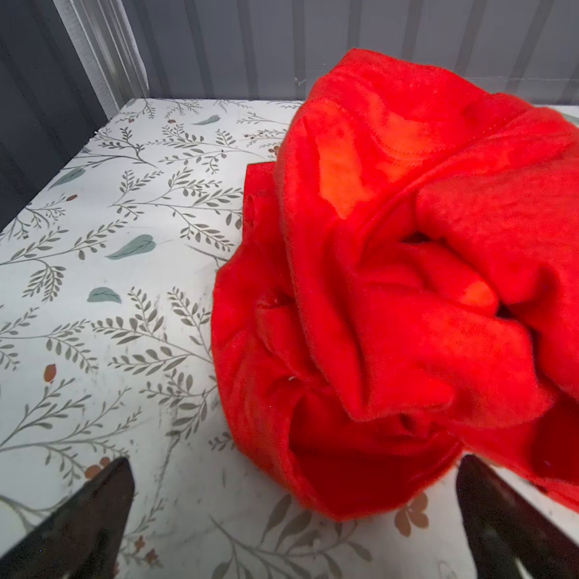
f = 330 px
hand-cam up/down offset from the gripper's centerline to the red cloth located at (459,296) - 4.5 centimeters up
L/R offset from the fingertips to the red cloth - 4.7 centimeters to the right
the red cloth depth - 9.1 centimeters
